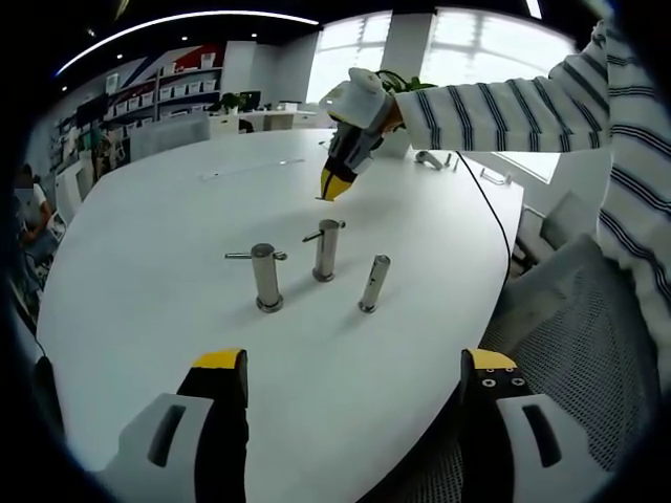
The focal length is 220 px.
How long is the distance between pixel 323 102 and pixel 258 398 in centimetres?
31.7

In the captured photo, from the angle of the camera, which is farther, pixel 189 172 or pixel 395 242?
pixel 189 172

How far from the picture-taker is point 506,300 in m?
0.273

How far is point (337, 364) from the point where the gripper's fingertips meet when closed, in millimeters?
62

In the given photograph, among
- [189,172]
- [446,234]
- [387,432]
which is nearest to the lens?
[387,432]

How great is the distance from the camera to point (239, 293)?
0.668 ft

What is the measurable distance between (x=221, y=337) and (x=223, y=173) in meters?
0.439

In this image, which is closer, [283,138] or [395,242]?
[395,242]

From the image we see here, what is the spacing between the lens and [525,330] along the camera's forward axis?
0.210 metres

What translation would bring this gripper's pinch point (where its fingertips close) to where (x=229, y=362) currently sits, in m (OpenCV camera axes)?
(-0.061, -0.008, -0.030)

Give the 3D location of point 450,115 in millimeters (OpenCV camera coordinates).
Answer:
(134, -188, 232)

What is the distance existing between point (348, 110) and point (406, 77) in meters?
2.804

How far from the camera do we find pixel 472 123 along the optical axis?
0.224m

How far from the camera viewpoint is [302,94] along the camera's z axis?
11.446 feet

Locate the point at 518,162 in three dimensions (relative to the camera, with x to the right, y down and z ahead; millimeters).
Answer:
(1704, -943, 1620)

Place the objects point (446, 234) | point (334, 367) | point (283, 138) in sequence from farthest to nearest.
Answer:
point (283, 138) > point (446, 234) > point (334, 367)

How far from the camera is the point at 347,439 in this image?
0.118 m

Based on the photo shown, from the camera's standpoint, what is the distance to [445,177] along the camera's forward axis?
2.441 feet

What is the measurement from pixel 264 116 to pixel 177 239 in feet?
13.598

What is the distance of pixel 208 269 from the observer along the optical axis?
0.218 metres

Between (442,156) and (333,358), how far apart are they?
4.647ft

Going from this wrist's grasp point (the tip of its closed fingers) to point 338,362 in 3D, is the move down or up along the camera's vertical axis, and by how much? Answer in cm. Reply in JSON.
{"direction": "down", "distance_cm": 2.9}

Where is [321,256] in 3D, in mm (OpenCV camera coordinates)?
(-29, 0, 222)

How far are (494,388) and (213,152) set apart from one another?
2.841ft

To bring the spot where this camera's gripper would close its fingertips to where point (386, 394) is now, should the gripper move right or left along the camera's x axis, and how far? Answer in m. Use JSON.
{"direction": "right", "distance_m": 0.025}

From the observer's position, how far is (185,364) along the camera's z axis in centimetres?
13.2

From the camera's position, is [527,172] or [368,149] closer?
[368,149]
